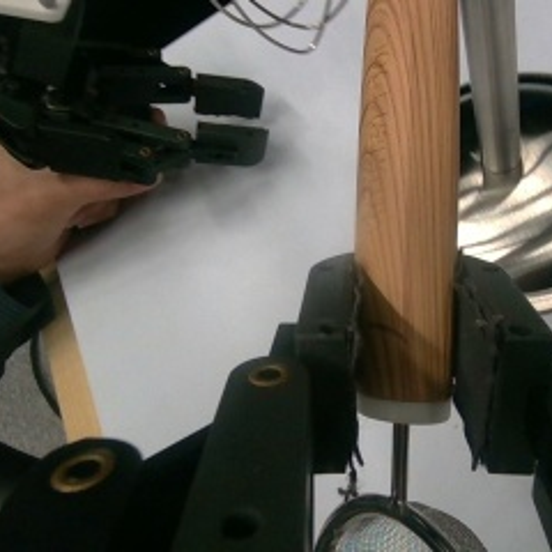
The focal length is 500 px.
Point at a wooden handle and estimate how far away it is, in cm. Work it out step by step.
Pixel: (410, 86)
Edge pixels: (356, 204), (455, 208)
Span in the image = √((455 - 356)² + (208 - 204)²) = 99 px
True span ≈ 2.0 cm
Depth = focal length × true span / span in the image = 500 × 2.0 / 99 = 10.1 cm
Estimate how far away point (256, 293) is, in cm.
27.3
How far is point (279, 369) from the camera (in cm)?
7.4
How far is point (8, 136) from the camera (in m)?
0.250
